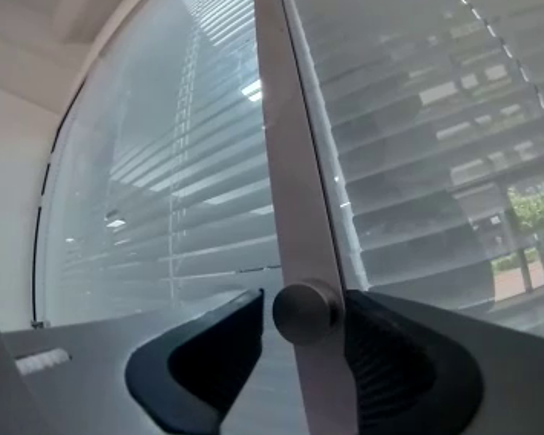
I'm trying to tell which is farther from the camera, pixel (173,228) or the small round knob near (305,311). Reply in plain English. -> The farther one is pixel (173,228).
I'm trying to tell which is farther from the camera, pixel (311,311) or pixel (155,65). Reply in plain English. -> The farther one is pixel (155,65).
I'm trying to tell which is farther from the camera, pixel (293,327) or pixel (98,271). Reply in plain English. -> The farther one is pixel (98,271).
